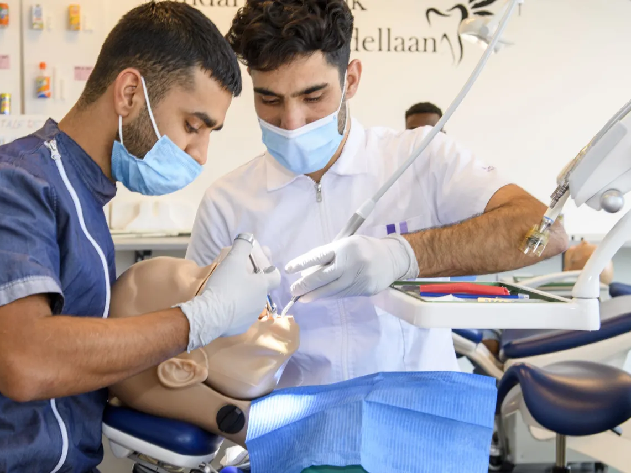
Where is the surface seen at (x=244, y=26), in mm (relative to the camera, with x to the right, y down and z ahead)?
(-160, -476, 1668)

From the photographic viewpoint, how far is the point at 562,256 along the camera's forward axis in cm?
465

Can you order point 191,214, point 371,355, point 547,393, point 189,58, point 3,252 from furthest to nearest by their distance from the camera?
point 191,214 → point 547,393 → point 371,355 → point 189,58 → point 3,252

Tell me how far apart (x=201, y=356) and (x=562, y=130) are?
428cm

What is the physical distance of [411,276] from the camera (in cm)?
150

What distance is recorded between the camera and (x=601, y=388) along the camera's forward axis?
210 centimetres

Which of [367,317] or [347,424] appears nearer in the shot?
[347,424]

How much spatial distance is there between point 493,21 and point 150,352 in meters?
1.44

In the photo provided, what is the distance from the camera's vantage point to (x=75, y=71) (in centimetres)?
447

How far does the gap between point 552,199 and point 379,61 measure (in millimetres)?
3816

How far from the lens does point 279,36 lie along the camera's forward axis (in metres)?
1.61

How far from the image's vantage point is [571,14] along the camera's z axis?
199 inches

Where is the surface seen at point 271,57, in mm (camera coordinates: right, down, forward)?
(-97, -395, 1629)

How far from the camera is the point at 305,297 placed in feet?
4.85

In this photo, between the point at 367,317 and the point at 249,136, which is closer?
the point at 367,317

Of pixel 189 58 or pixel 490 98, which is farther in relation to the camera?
pixel 490 98

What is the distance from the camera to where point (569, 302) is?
116 centimetres

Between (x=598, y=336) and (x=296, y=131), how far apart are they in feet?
5.83

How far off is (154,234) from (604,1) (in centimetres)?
339

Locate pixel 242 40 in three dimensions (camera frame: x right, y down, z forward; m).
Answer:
(-0.16, -0.44, 1.65)

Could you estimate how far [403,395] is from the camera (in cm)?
117

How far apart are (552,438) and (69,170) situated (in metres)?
2.40

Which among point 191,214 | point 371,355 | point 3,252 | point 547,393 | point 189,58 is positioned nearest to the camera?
point 3,252
